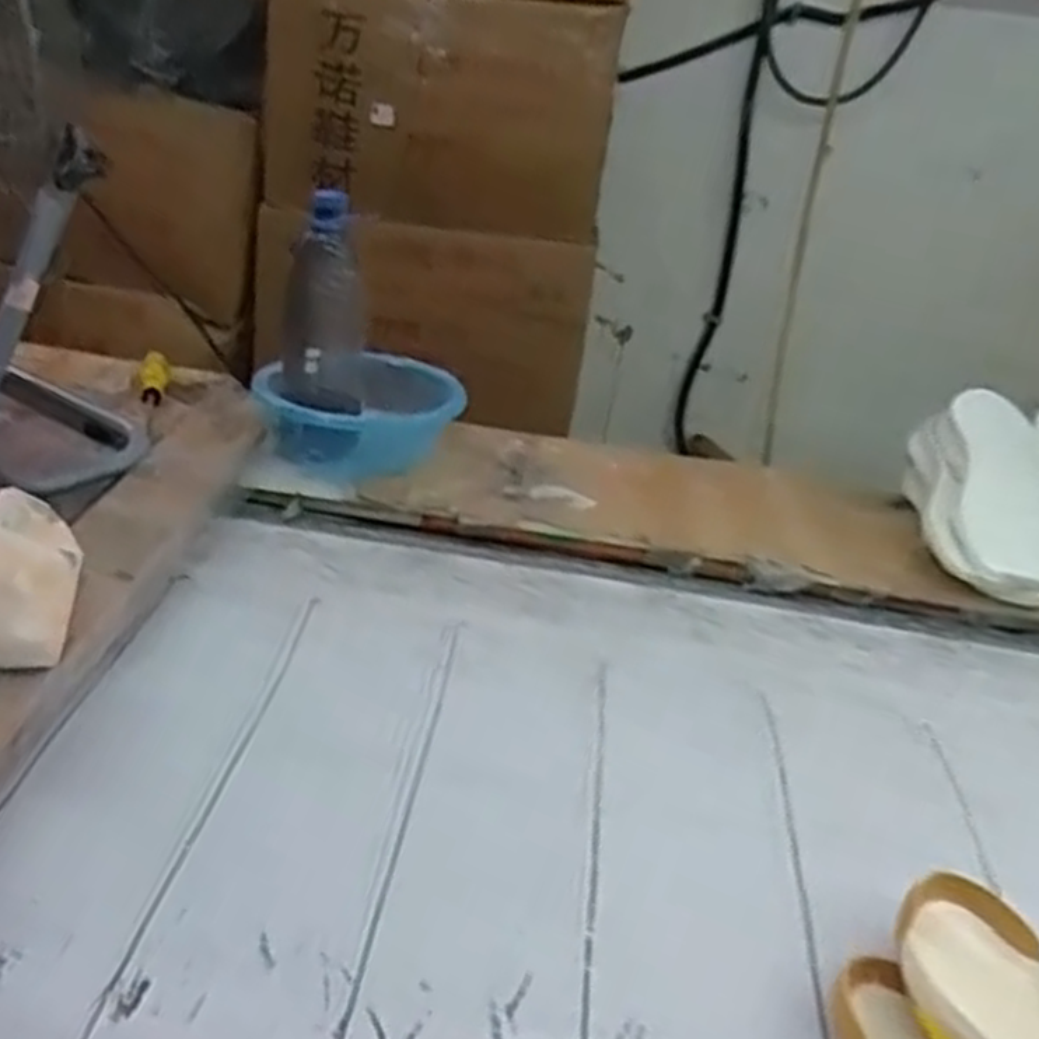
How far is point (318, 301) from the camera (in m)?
1.062
